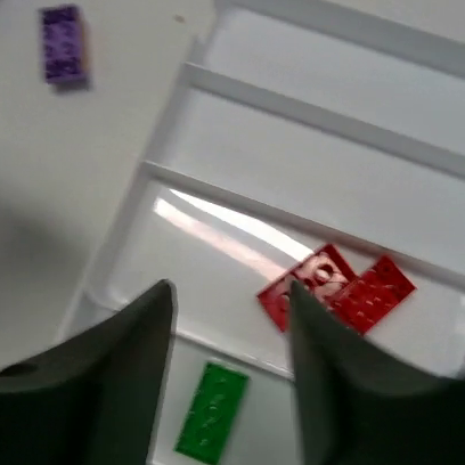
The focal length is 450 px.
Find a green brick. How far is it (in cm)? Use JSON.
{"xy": [217, 399], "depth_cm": 30.5}
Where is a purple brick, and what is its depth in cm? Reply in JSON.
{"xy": [62, 26], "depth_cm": 34.8}
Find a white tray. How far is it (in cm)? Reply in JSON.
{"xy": [320, 123], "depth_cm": 34.3}
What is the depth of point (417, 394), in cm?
4.1
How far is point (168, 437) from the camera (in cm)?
31.3
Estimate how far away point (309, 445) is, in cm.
10.4
